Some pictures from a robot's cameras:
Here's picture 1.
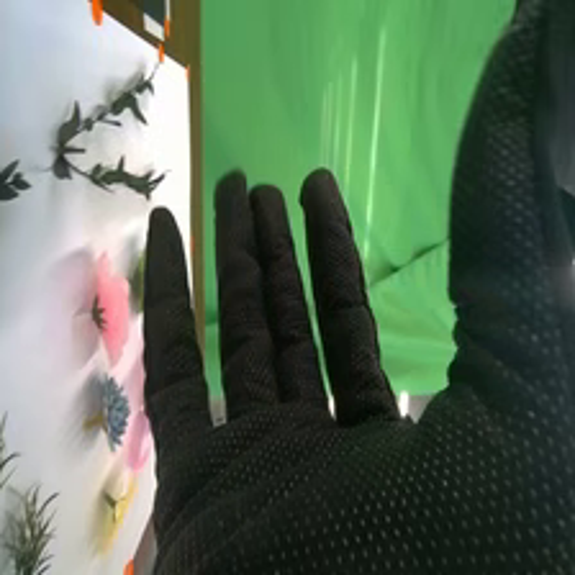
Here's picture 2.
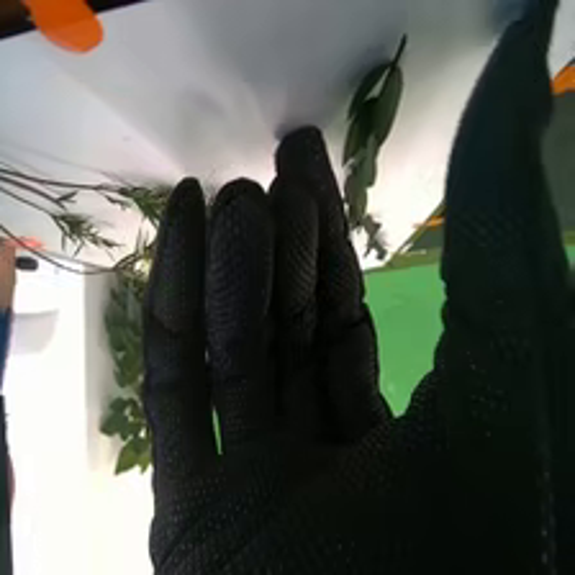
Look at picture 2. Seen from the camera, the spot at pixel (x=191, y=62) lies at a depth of 95 millimeters.
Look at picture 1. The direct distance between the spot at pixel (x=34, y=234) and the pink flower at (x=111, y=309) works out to 62 millimeters.
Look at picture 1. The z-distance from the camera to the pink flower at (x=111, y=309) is 228 millimeters.
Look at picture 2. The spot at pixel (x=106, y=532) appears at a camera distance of 2735 millimeters.
